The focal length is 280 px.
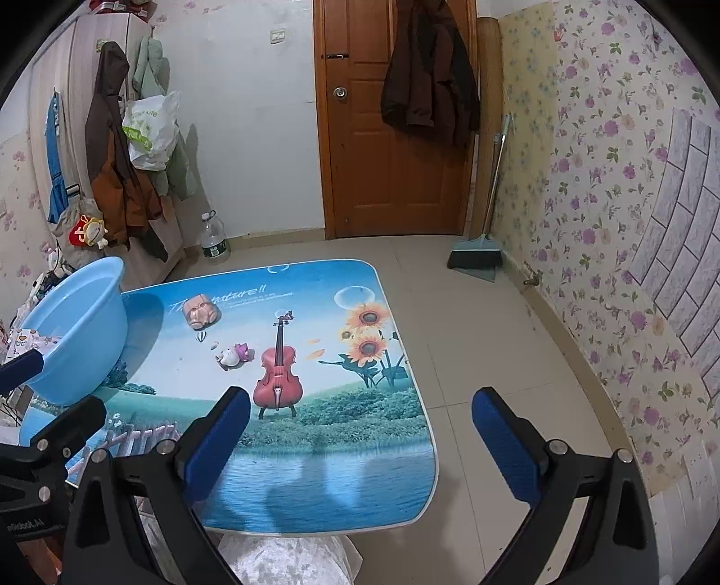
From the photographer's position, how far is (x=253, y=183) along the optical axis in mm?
1348

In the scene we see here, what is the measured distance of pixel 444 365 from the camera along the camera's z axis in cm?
90.1

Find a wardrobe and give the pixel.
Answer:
[81,97]

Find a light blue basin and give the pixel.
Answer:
(81, 333)

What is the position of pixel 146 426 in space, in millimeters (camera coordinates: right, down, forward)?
(-199, 109, 181)

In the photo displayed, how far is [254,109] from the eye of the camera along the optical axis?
3.513ft

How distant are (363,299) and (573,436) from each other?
87.6 cm

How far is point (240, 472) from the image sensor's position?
16.3 cm

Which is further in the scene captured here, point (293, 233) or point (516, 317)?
point (293, 233)

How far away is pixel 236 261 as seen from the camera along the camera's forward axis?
4.828ft

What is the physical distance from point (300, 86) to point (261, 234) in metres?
0.896

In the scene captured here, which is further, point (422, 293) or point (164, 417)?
point (422, 293)

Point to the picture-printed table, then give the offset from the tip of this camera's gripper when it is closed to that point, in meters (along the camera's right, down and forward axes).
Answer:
(315, 428), offset (-0.036, 0.056, 0.069)

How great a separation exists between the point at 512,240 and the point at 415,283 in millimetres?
578

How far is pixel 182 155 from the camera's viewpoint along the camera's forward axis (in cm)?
99.0

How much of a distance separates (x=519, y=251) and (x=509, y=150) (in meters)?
0.527

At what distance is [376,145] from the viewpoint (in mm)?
1275

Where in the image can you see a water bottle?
(214, 239)

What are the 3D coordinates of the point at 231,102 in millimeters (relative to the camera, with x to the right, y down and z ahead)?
(-677, -1078, 1016)

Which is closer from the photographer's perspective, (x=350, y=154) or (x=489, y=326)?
(x=489, y=326)

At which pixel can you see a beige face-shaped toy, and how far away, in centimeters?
[201,311], 28.1 centimeters

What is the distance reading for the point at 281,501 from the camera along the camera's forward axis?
0.487 feet

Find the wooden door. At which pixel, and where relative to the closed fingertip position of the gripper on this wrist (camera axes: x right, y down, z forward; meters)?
(392, 135), offset (0.164, -0.950, 1.111)
